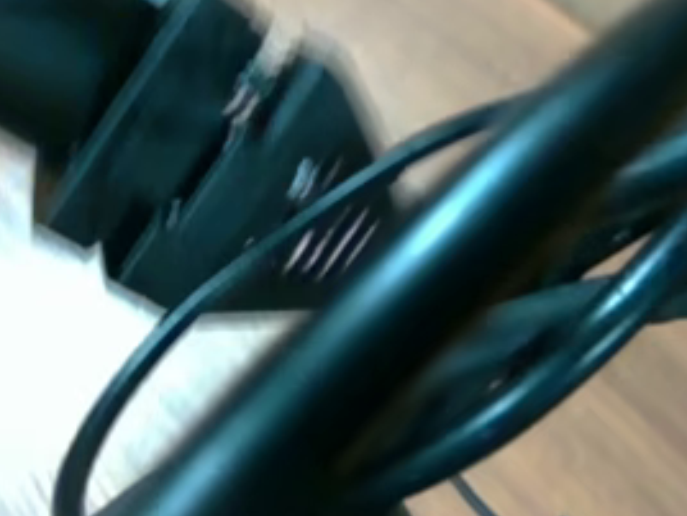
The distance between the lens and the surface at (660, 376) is 23 in.
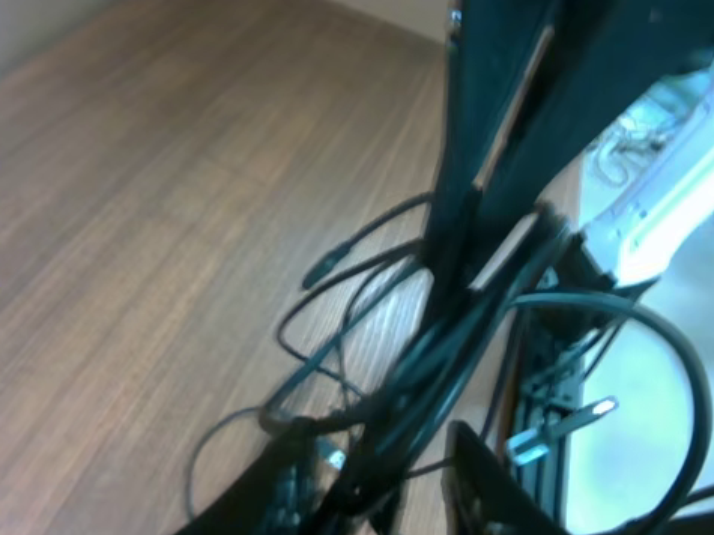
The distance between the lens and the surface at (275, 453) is 3 in.
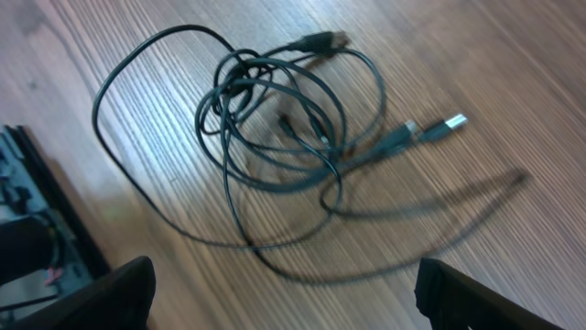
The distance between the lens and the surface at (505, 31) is 8 in.
